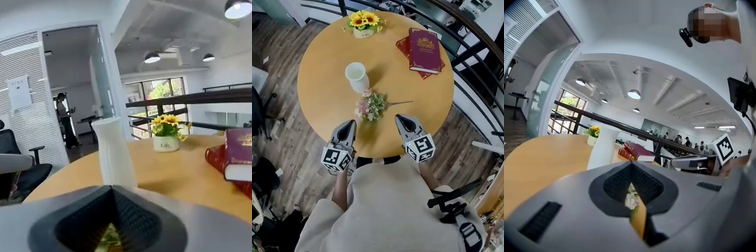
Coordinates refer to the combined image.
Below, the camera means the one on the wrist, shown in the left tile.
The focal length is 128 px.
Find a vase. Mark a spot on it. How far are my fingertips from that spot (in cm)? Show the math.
Where the fingertips would meet: at (102, 184), depth ~ 10.7 cm
Vase: at (113, 153), depth ~ 29.8 cm
Ahead = object depth - fingertip depth = 29.8 - 10.7 = 19.1 cm
Right of the fingertips ~ 1.3 cm
Down from the fingertips ~ 1.5 cm
Total distance = sqrt(ahead**2 + right**2 + down**2) = sqrt(19.1**2 + 1.3**2 + 1.5**2) = 19.2 cm
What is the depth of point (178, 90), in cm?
565.2
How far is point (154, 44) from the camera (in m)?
4.396
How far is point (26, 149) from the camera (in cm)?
162.8
